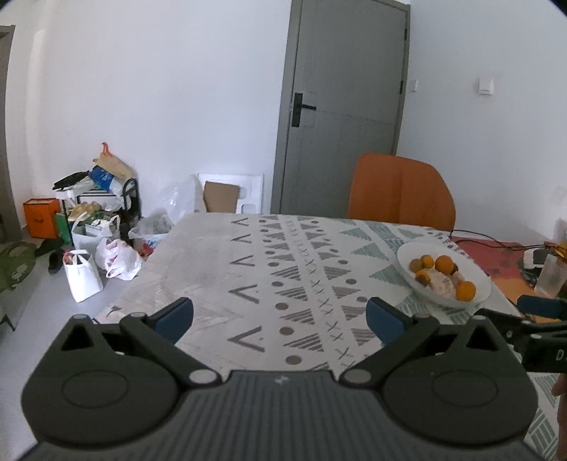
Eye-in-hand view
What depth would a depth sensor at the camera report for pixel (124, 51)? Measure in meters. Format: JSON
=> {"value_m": 1.29}
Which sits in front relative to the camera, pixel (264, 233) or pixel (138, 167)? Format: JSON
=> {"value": "pixel (264, 233)"}
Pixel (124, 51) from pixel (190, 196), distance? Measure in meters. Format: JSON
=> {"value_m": 1.25}
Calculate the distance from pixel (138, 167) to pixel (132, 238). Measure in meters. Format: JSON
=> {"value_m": 0.54}
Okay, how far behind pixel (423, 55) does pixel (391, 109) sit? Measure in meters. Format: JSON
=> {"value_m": 0.38}
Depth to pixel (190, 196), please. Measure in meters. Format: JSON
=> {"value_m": 1.64}
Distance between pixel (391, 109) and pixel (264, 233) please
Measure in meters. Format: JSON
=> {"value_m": 1.67}
